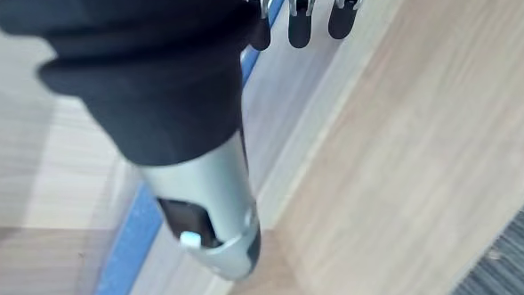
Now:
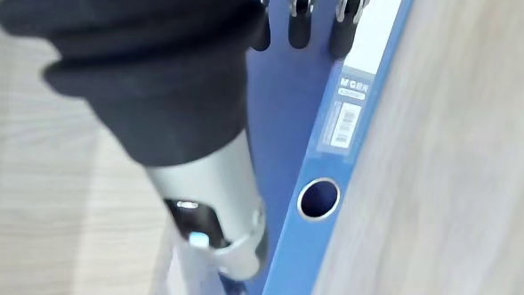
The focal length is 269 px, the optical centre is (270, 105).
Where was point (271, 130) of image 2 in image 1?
hidden
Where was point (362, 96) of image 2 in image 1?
hidden
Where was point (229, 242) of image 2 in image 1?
on the gripper
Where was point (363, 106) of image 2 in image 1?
hidden
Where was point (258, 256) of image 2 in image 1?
on the gripper
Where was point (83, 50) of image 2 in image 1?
on the gripper
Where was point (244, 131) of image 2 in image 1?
on the gripper
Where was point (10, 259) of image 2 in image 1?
out of view
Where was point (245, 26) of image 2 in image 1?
on the gripper
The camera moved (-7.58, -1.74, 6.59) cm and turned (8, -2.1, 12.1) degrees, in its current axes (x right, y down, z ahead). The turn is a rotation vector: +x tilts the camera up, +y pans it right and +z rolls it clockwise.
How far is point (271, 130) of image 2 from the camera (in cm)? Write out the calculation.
Same point in image 1: hidden, so can't triangulate
Estimated depth ~ 18.5 cm
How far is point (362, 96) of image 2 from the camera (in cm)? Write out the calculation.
Same point in image 1: hidden, so can't triangulate
Estimated depth ~ 15.1 cm
